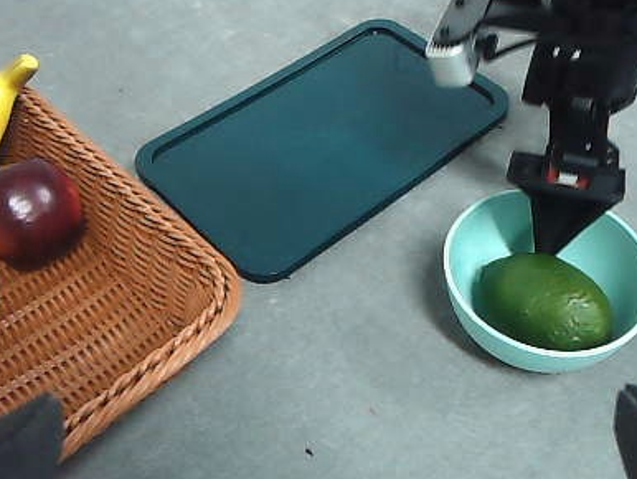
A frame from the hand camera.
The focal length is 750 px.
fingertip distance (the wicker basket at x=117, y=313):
364 mm
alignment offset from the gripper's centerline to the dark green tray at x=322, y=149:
left: 16 mm / down: 66 mm
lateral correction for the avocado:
right
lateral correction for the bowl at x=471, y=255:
right
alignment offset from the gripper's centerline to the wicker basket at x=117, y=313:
left: 139 mm / down: 137 mm
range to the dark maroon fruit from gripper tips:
370 mm
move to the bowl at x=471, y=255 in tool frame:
right: 80 mm / down: 110 mm / forward: 335 mm
